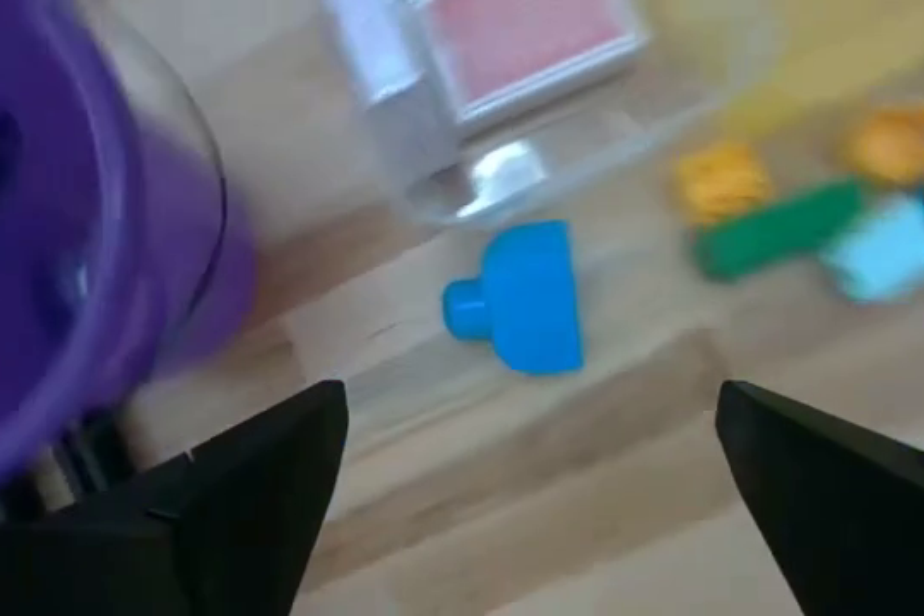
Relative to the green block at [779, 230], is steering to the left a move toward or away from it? Away from.
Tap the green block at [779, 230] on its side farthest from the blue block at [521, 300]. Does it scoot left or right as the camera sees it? Left.
